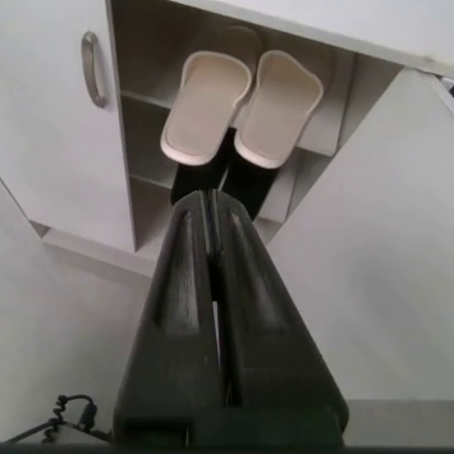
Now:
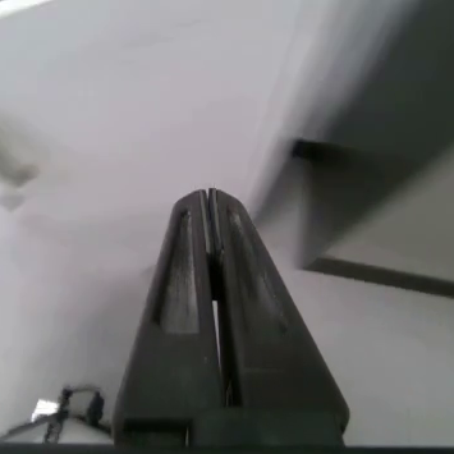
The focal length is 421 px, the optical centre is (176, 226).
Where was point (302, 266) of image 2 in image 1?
hidden
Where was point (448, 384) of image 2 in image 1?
[428, 427]
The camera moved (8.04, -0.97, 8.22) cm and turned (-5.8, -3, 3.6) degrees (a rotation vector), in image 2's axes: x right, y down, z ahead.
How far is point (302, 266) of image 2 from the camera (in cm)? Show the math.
In image 1: hidden, so can't triangulate
Estimated depth ≈ 101.2 cm
